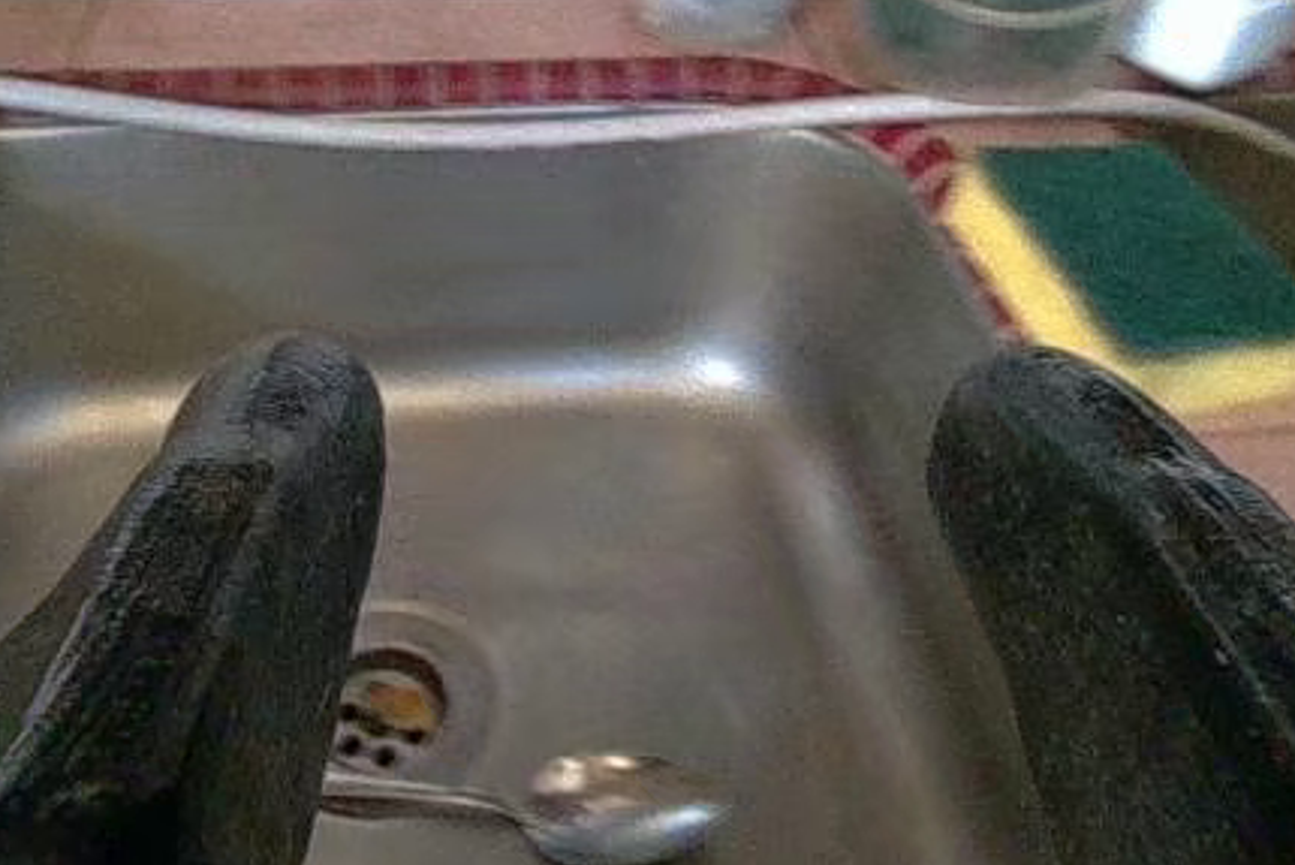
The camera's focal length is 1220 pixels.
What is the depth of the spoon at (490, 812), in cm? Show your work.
True span ≈ 12.8 cm
Edges: (332, 812), (727, 812)
Apparent span = 727 - 332 = 395 px
Distance = focal length × true span / apparent span = 1220 × 12.8 / 395 = 39.5 cm
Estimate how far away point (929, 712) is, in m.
0.414
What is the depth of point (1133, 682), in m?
0.073
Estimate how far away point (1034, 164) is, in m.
0.374
